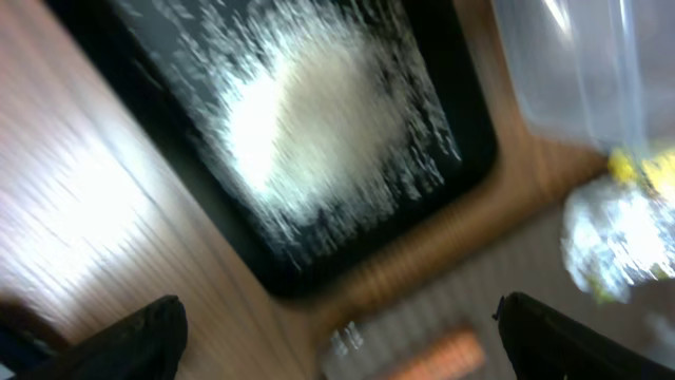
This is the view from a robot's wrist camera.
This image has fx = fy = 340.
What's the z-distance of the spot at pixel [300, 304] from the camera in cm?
27.8 centimeters
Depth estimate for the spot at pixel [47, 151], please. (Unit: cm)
19.7 centimeters
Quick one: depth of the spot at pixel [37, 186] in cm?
20.0 centimeters
